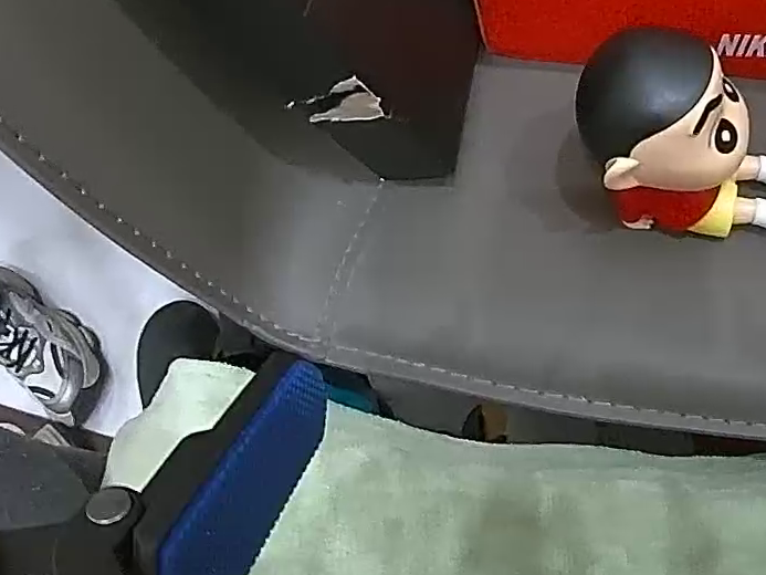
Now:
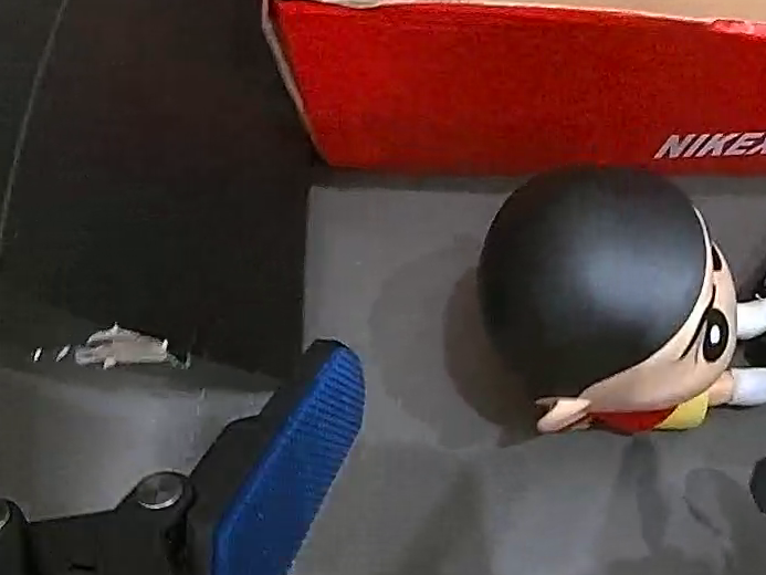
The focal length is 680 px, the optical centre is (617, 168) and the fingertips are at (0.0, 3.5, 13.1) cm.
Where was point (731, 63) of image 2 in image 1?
out of view
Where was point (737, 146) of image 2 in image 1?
out of view
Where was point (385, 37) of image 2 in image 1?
out of view
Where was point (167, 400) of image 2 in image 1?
[352, 186]
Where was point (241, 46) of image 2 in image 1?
out of view
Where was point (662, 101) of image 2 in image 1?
[716, 6]
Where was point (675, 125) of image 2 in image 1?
[726, 26]
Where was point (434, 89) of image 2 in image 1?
out of view
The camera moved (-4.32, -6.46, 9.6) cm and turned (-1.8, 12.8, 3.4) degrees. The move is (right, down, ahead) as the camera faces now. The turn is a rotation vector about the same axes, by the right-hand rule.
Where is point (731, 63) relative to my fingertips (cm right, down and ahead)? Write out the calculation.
In image 1: out of view, so can't triangulate
Depth ≈ 18.4 cm
Right of the camera = (x − centre x) × depth ÷ focal length = (731 − 617) × 18.4 ÷ 680 = 3.1 cm
Down from the camera = (y − centre y) × depth ÷ focal length = (63 − 168) × 18.4 ÷ 680 = -2.8 cm
From the fingertips = (right, down, depth) − fingertips = (3.1, -2.8, 18.4) − (0.0, 3.5, 13.1) = (3.1, -6.3, 5.3) cm
If I closed now, would that point be between the fingertips? no
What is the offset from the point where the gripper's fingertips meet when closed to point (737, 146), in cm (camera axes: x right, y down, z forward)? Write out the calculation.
In image 1: out of view, so can't triangulate
Depth ≈ 24.1 cm
Right of the camera = (x − centre x) × depth ÷ focal length = (737 − 617) × 24.1 ÷ 680 = 4.3 cm
Down from the camera = (y − centre y) × depth ÷ focal length = (146 − 168) × 24.1 ÷ 680 = -0.8 cm
From the fingertips = (right, down, depth) − fingertips = (4.3, -0.8, 24.1) − (0.0, 3.5, 13.1) = (4.3, -4.3, 11.0) cm
If I closed now, would that point be between the fingertips? no
